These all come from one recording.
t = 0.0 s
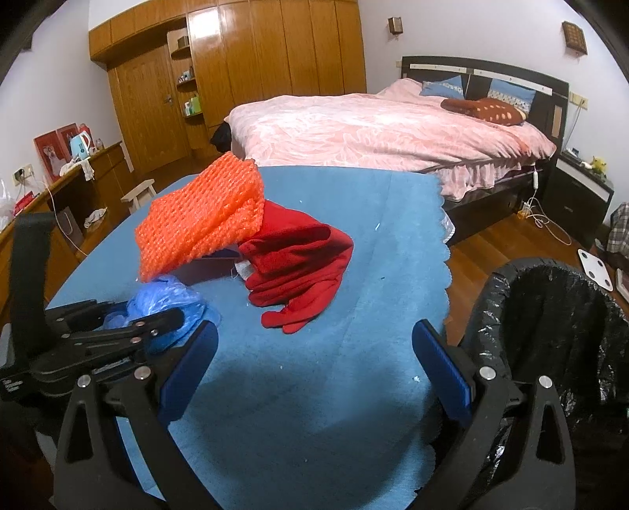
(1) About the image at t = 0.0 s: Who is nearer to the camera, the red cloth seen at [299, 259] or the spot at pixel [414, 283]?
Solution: the red cloth seen at [299, 259]
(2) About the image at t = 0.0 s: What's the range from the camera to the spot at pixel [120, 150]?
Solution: 153.0 centimeters
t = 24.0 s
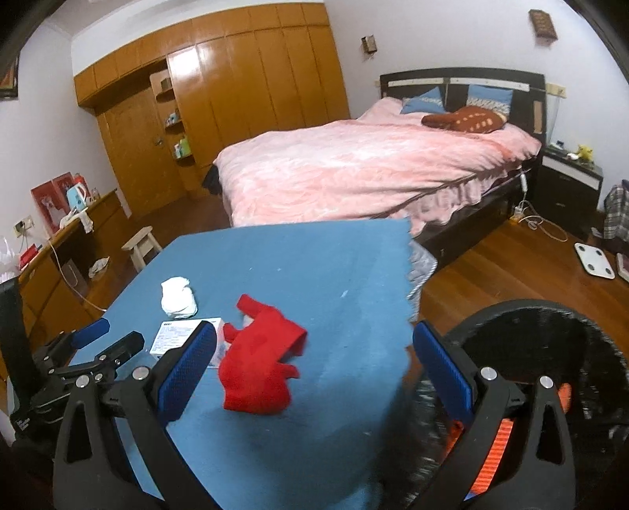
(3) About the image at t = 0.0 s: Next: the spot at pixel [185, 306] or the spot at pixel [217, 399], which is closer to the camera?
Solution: the spot at pixel [217, 399]
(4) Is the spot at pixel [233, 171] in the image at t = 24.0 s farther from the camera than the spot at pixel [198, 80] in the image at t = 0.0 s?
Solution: no
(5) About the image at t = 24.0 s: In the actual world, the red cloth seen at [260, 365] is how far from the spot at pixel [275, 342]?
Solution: 2.6 centimeters
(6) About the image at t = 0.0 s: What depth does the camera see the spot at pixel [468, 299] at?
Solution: 74.5 centimeters
